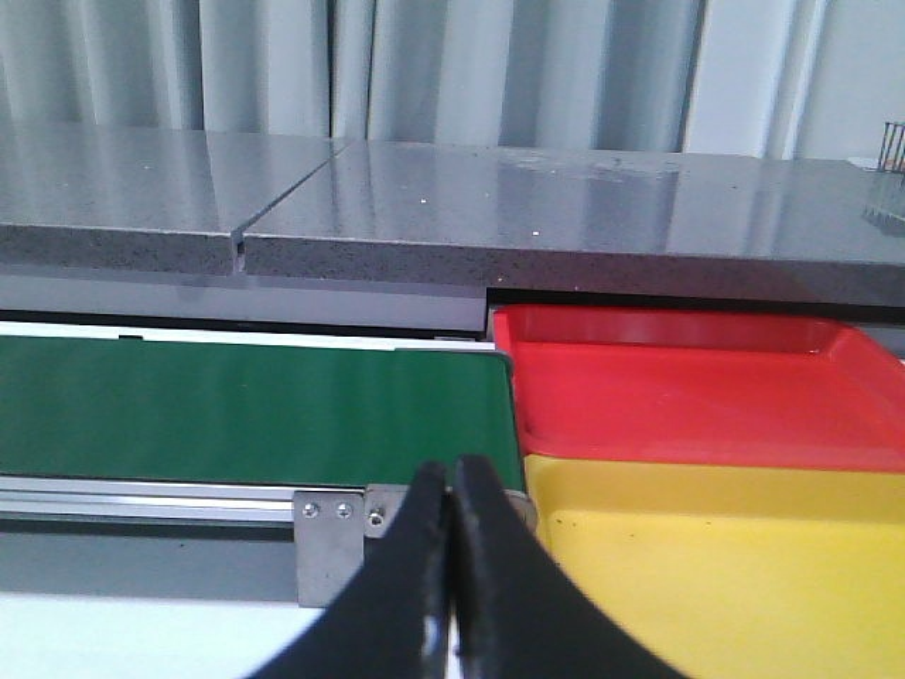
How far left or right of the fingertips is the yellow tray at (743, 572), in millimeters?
right 154 mm
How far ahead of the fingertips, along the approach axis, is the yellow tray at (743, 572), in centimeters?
21.0 cm
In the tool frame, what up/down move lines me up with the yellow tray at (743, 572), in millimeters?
down 187 mm
